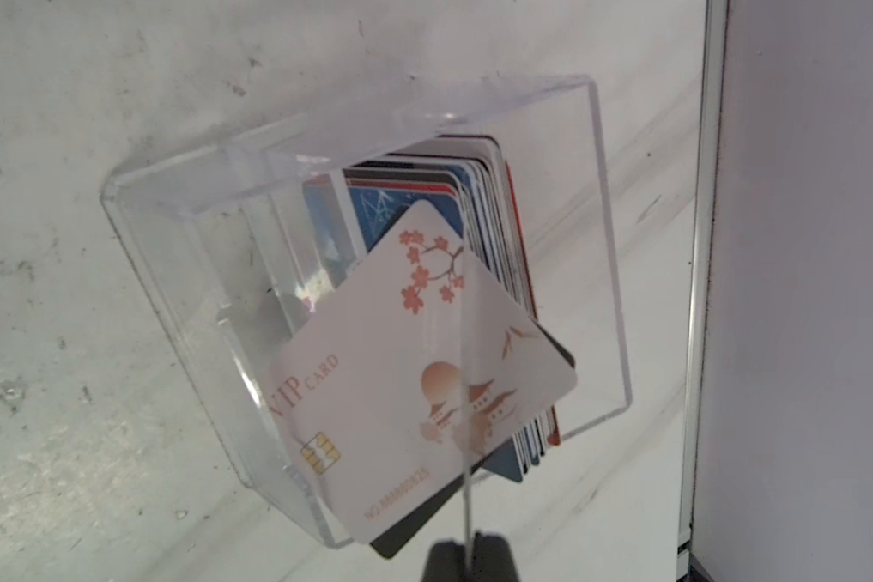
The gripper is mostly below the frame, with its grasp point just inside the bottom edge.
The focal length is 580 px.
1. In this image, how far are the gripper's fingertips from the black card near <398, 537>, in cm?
I'd put it at 7 centimeters.
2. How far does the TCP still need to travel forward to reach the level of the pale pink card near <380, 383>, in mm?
It's 55 millimeters.
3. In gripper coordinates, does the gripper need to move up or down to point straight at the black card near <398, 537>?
It's down.
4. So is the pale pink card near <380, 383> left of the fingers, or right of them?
Left for the pale pink card near <380, 383>.
